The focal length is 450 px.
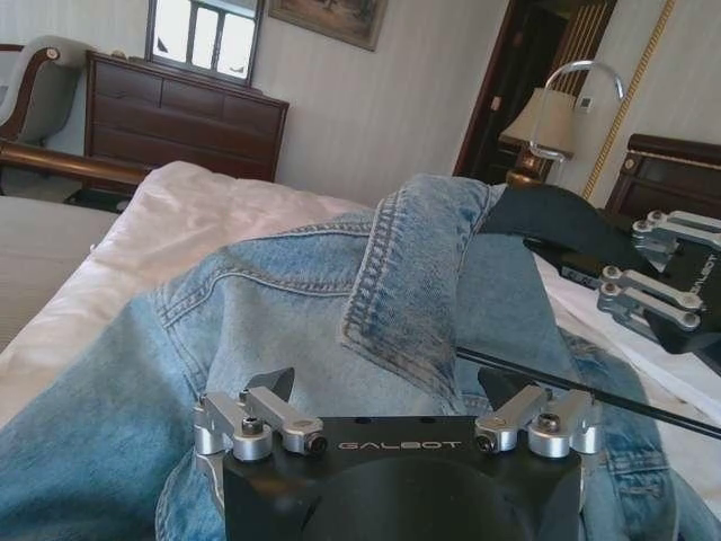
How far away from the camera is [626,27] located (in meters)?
2.394

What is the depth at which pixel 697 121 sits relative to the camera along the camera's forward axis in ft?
6.441

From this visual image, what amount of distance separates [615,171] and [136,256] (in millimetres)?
2389

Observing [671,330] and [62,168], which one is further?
[62,168]

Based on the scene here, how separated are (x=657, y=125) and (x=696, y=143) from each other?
29.1cm

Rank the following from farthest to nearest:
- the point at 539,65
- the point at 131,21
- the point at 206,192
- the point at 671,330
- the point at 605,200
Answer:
the point at 539,65
the point at 131,21
the point at 605,200
the point at 206,192
the point at 671,330

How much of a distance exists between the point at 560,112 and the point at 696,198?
2.826 ft

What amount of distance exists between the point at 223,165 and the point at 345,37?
1342 mm

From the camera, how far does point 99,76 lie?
2560 millimetres

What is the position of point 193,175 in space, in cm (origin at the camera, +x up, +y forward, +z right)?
(31.6, 137.8, -52.6)

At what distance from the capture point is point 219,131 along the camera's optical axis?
285.1 centimetres

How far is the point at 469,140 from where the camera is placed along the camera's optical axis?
12.276ft

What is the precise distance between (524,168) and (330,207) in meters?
1.604

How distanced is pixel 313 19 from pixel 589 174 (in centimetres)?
217.3

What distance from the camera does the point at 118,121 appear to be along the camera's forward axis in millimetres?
2670

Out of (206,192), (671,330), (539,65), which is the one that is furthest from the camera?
(539,65)

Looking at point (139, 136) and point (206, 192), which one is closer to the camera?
point (206, 192)

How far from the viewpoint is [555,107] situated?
7.933 ft

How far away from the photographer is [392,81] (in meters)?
3.503

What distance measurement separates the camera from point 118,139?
2707 mm

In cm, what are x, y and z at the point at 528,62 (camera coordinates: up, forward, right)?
(170.0, 349.8, 132.3)

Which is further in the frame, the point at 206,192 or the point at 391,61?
the point at 391,61

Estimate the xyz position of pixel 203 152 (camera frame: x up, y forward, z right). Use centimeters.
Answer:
(80.4, 286.9, -103.0)
